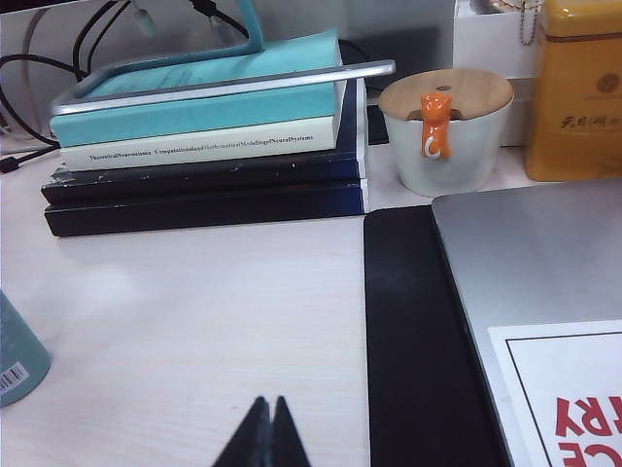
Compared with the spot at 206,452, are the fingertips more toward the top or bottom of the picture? Top.
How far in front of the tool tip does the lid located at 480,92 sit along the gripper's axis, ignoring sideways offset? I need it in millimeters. 293mm.
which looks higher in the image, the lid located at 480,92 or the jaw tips The lid located at 480,92.
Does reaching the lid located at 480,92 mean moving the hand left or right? Right.
